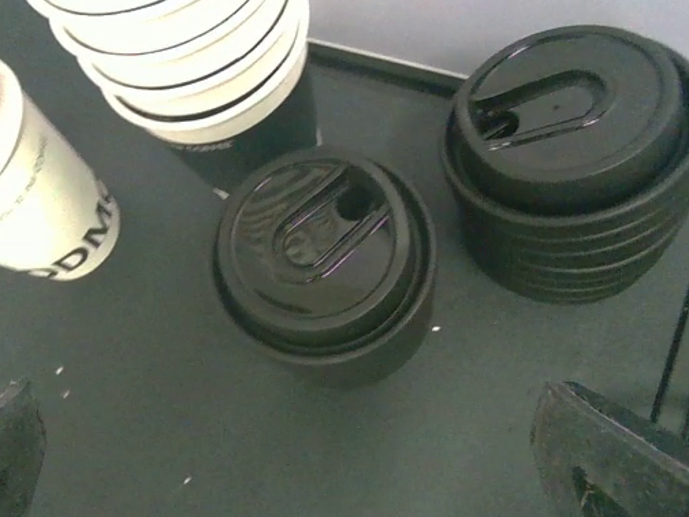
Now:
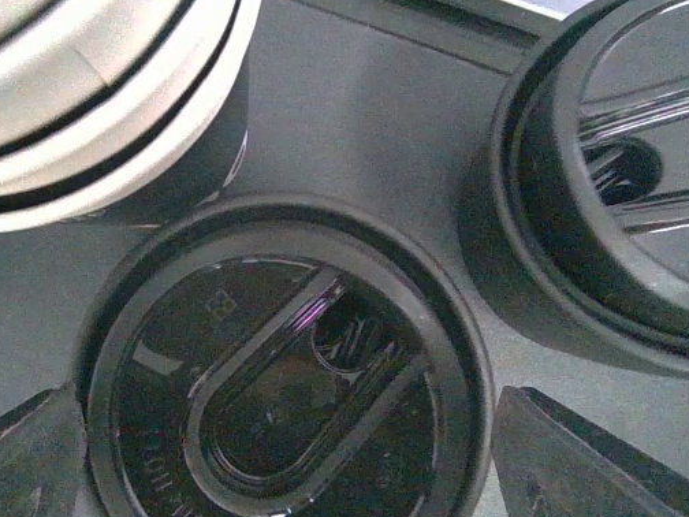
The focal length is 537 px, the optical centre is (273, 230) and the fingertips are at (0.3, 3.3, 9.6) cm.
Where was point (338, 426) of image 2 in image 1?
[347, 242]
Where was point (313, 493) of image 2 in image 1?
[331, 267]
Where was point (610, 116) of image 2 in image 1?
[489, 101]
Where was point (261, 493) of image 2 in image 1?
[305, 269]
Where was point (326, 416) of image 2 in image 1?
[340, 238]
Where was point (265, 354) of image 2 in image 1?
[310, 209]
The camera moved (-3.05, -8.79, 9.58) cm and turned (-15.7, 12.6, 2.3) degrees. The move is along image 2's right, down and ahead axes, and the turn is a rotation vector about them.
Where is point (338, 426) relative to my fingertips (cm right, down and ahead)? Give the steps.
Same point in image 1: (347, 242)
Lens distortion: small
With the camera's turn undone = (347, 242) rotated by (15.7, -12.6, -2.3) degrees = (225, 91)
Parallax in y = 91 - 426 = -335 px
Pixels from centre = 91 - 230 = -139 px
Depth = (focal length * move down - pixels from centre * move ahead) / parallax = (537 * (-8.79) - (-139) * 9.58) / (-335) = (-4720.23 - (-1331.62)) / (-335) = -3388.61 / (-335) = 10.1 cm
Right of the camera = (x - centre x) * depth / focal length = (338 - 273) * 10.1 / 537 = 1.2 cm
Down from the camera = (y - centre y) * depth / focal length = (426 - 230) * 10.1 / 537 = 3.7 cm
Offset = (right, down, depth) - fingertips = (1.2, 3.7, 10.1) - (0.3, 3.3, 9.6) = (0.9, 0.4, 0.5) cm
Would the fingertips close on that exact spot? yes
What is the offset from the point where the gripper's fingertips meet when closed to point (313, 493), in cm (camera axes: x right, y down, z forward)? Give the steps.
Same point in image 1: (331, 267)
Lens distortion: small
With the camera's turn undone = (331, 267) rotated by (15.7, -12.6, -2.3) degrees = (210, 118)
Parallax in y = 118 - 493 = -375 px
Pixels from centre = 118 - 230 = -112 px
Depth = (focal length * move down - pixels from centre * move ahead) / parallax = (537 * (-8.79) - (-112) * 9.58) / (-375) = (-4720.23 - (-1072.96)) / (-375) = -3647.27 / (-375) = 9.7 cm
Right of the camera = (x - centre x) * depth / focal length = (313 - 273) * 9.7 / 537 = 0.7 cm
Down from the camera = (y - centre y) * depth / focal length = (493 - 230) * 9.7 / 537 = 4.8 cm
Offset = (right, down, depth) - fingertips = (0.7, 4.8, 9.7) - (0.3, 3.3, 9.6) = (0.4, 1.5, 0.1) cm
Would the fingertips close on that exact spot? maybe
